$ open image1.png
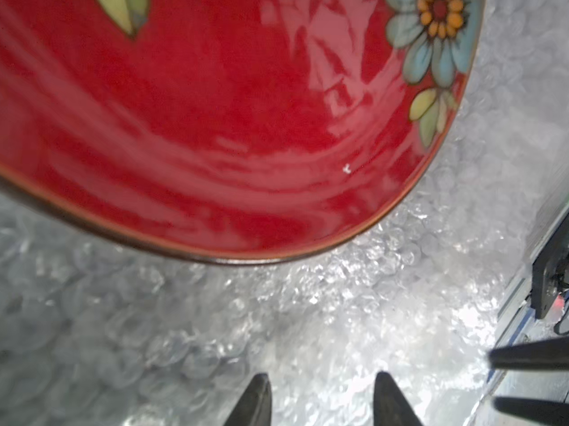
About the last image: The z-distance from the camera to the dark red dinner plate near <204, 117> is 74 mm.
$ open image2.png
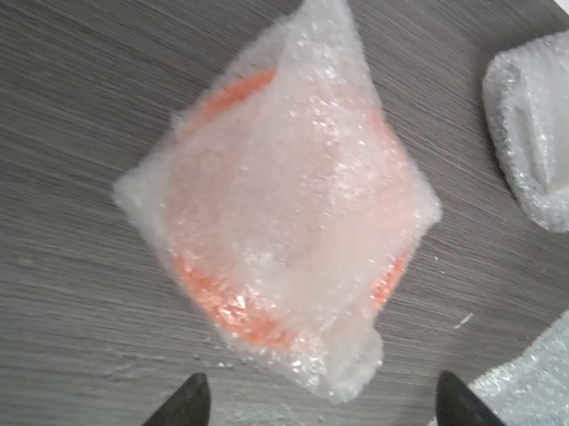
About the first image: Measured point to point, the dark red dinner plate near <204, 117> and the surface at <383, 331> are 114 mm apart.
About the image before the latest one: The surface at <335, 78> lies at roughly 93 mm from the camera.
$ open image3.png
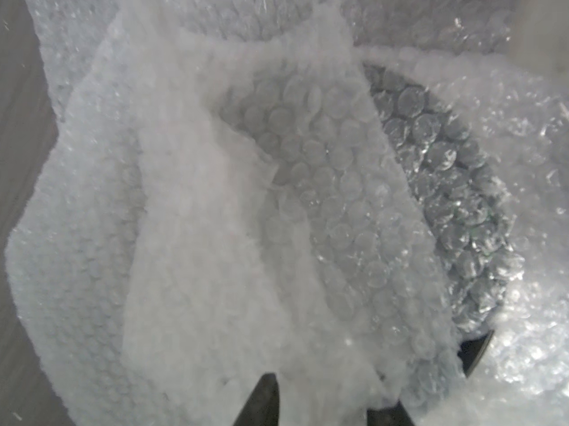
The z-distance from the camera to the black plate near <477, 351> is 111 mm.
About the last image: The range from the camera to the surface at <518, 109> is 102 mm.
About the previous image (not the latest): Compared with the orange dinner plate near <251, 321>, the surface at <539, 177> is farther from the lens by 76 mm.
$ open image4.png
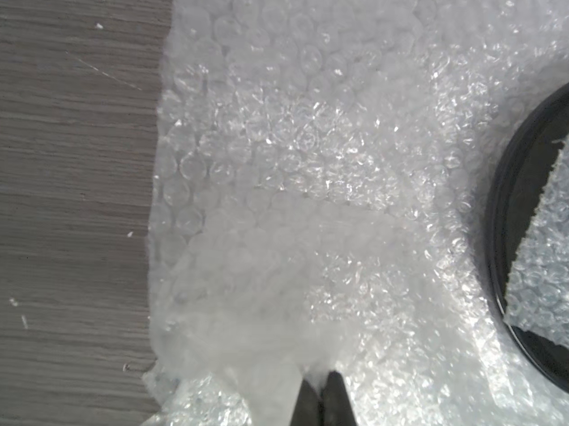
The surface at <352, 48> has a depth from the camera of 130 mm.
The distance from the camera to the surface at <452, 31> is 131 mm.
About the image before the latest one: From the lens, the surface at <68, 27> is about 185 mm away.
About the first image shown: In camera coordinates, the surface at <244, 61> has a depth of 78 mm.
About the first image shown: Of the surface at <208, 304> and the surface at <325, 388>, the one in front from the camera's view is the surface at <208, 304>.
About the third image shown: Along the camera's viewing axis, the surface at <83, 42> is 180 mm out.
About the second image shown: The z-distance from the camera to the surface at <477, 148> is 249 mm.
